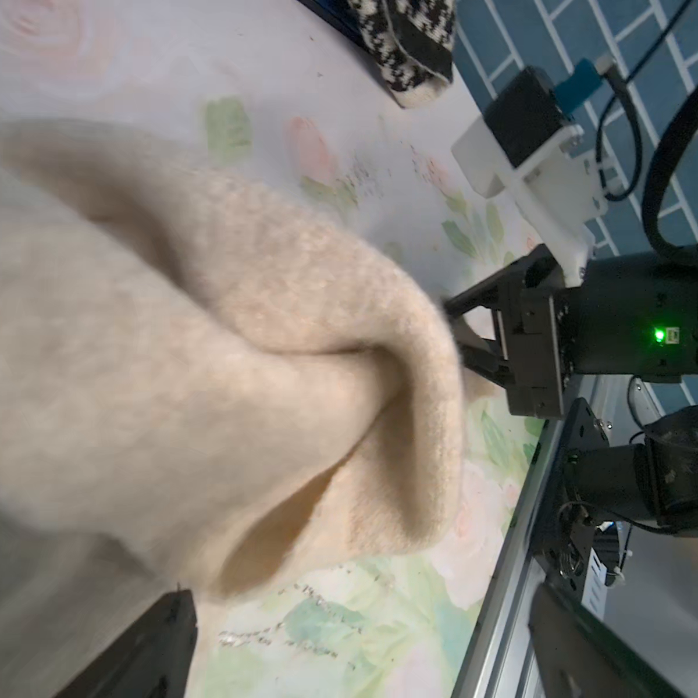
what depth is the black-and-white patterned cloth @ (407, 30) at
In m, please. Round it. Digits only.
0.30
In the wrist view, how should the gripper be shifted to sit in line with the black-and-white patterned cloth? In m, please. Round it. Digits only. Use signs: + is left and down.
(-0.03, -0.17)
